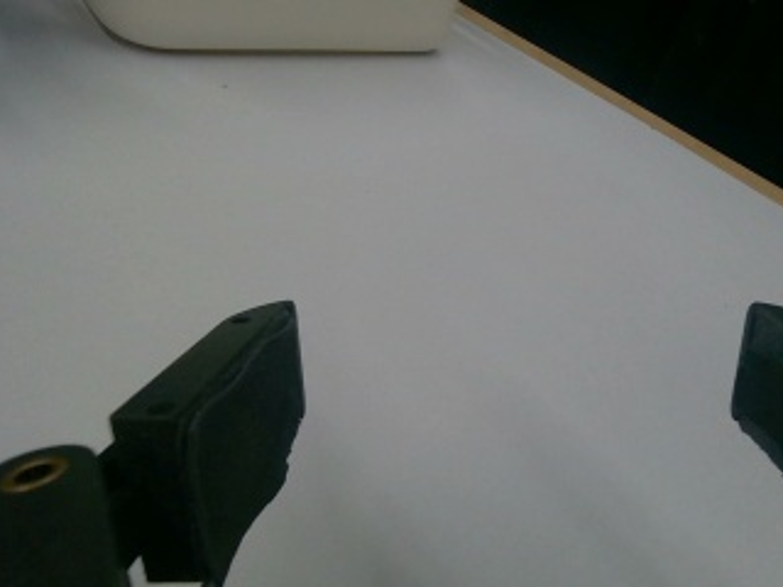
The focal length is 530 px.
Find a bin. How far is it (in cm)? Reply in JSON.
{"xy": [272, 28], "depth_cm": 33.0}
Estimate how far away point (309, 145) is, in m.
0.276
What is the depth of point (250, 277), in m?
0.197
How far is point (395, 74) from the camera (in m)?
0.375
